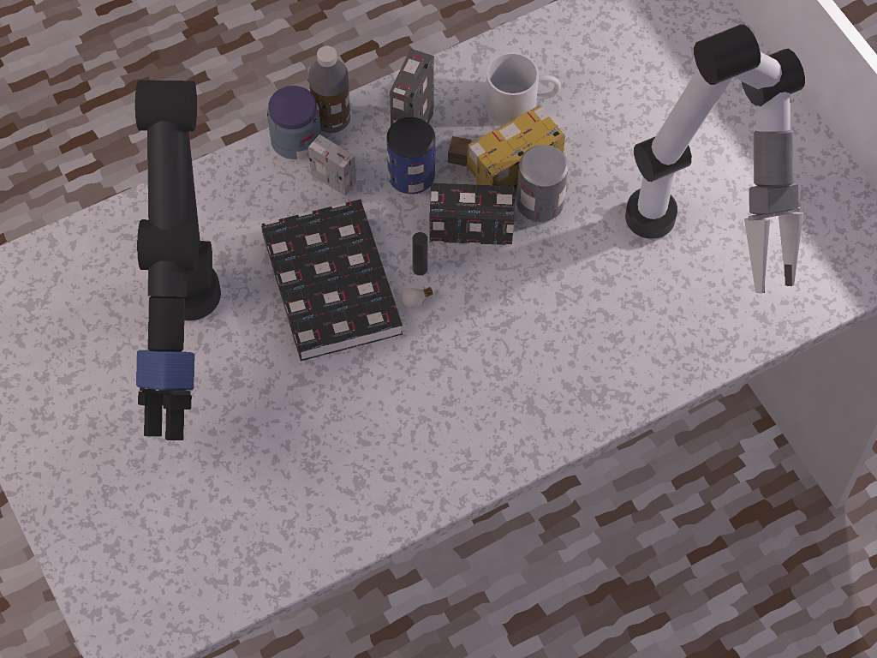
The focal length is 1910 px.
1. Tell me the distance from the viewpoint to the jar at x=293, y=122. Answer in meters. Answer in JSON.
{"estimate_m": 2.92}
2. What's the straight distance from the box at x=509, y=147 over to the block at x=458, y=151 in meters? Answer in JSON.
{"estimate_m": 0.09}
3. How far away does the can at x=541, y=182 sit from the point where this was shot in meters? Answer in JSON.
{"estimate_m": 2.86}
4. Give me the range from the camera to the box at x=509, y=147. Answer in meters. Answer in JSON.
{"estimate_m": 2.93}
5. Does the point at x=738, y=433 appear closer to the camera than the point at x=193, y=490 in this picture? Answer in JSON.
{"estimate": false}
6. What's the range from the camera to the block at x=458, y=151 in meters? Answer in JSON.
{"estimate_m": 2.98}
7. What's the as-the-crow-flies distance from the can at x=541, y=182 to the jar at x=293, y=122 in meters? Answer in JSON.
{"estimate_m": 0.39}
